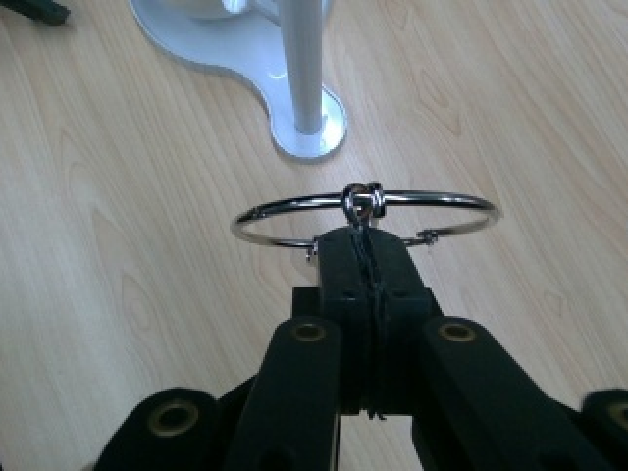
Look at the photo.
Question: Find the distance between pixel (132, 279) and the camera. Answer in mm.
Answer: It's roughly 319 mm from the lens.

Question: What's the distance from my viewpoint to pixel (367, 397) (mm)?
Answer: The depth is 84 mm.

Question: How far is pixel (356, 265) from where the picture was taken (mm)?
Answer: 95 mm.

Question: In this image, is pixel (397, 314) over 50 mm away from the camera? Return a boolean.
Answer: true

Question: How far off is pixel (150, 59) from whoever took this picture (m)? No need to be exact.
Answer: About 0.34 m from the camera.

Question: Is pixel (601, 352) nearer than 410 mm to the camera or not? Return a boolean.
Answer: true

